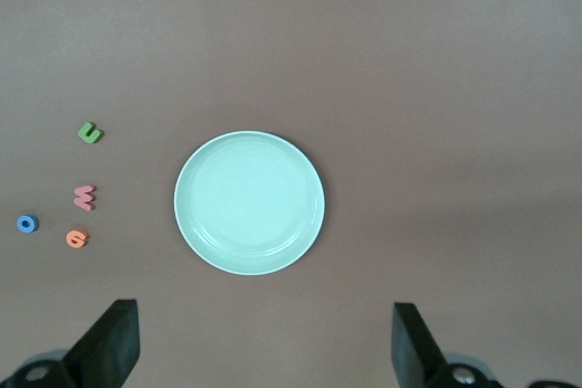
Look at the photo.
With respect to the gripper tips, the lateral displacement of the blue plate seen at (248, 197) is five centimetres left.
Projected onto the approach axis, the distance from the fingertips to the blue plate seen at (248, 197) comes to forty-three centimetres.
